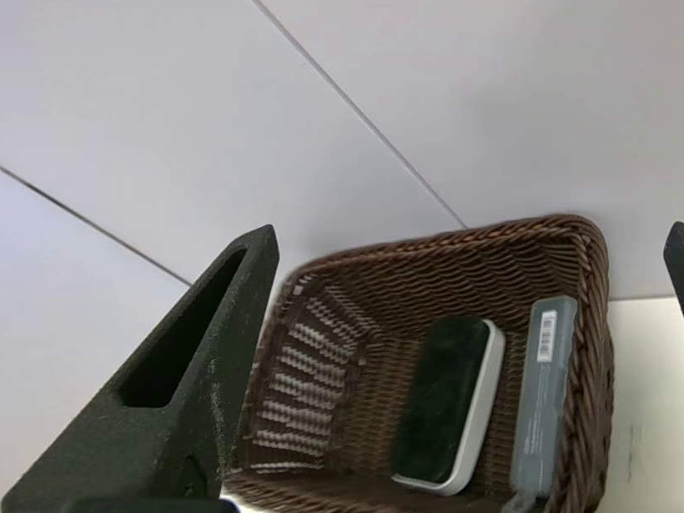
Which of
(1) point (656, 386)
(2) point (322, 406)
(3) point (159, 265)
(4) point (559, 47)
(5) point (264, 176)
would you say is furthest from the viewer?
(3) point (159, 265)

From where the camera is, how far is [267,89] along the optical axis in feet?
1.146

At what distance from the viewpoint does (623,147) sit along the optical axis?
26.9cm

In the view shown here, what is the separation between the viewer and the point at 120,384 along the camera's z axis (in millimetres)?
87

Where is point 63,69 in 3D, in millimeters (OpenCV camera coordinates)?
(-194, -132, 418)

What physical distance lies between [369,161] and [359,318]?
0.210 metres

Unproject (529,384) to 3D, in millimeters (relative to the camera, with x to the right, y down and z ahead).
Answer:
(120, 83, 335)

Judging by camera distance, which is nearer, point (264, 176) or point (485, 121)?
point (485, 121)

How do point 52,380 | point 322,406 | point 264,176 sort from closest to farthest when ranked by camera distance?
1. point 264,176
2. point 322,406
3. point 52,380

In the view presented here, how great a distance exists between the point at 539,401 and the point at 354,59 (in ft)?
0.748

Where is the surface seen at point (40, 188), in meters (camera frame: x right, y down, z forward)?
(-0.309, -0.070, 0.615)

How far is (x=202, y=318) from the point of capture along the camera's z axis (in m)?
0.102

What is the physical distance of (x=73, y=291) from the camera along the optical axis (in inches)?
23.61

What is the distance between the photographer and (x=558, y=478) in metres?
0.255

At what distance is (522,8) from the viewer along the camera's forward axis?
231mm

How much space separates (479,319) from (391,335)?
0.127m

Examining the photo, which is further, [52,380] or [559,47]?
[52,380]

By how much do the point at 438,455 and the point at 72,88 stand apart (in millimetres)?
379

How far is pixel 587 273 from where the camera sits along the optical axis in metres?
0.293

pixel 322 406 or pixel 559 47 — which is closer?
pixel 559 47

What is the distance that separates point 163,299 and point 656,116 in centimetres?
56.4

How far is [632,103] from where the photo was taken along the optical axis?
24.5 cm

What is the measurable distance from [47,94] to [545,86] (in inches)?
15.00
